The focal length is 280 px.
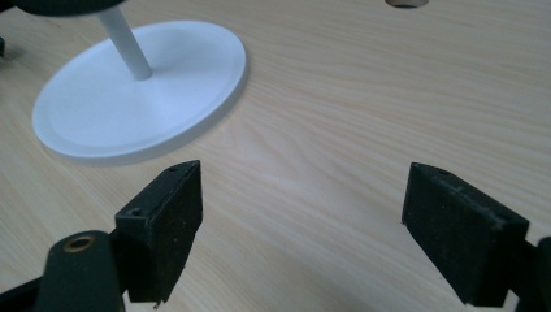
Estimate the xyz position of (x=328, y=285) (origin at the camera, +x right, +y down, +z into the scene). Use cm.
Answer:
(2.9, 7.1, 15.4)

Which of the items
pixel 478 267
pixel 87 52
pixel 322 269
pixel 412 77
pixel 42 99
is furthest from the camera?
pixel 87 52

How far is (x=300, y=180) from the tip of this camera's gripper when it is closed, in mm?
86

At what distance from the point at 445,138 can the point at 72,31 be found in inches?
18.43

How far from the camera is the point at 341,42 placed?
0.961 ft

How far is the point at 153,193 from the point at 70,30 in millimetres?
441

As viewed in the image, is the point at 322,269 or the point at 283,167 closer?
the point at 322,269

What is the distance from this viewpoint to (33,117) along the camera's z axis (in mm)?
257

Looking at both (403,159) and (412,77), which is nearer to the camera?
(403,159)

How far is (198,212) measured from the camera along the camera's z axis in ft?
0.304

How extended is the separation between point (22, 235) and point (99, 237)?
19.6 cm

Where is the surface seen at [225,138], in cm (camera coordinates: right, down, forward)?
(-4.0, -1.4, 23.0)

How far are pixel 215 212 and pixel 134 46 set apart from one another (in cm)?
17.8

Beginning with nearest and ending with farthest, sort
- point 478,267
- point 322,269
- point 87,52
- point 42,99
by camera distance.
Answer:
point 478,267 < point 322,269 < point 42,99 < point 87,52

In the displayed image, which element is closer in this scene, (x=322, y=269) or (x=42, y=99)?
(x=322, y=269)

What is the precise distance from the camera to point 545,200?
167mm

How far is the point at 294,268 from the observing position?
0.161 metres

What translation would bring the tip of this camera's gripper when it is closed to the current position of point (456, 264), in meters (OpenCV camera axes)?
(0.039, 0.022, -0.038)

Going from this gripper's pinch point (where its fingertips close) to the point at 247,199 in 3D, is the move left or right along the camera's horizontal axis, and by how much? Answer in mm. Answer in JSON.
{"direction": "left", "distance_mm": 28}

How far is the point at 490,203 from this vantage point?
69mm

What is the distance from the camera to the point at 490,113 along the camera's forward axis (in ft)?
0.693

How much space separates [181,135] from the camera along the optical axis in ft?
0.741

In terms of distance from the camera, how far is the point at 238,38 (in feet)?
0.990

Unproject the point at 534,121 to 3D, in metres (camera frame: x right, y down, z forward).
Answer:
(0.187, -0.025, 0.202)

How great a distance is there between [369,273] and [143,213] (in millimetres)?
133

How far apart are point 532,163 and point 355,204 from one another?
0.119 m

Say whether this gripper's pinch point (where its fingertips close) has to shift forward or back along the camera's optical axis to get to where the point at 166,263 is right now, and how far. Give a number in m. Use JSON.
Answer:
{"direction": "back", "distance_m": 0.042}
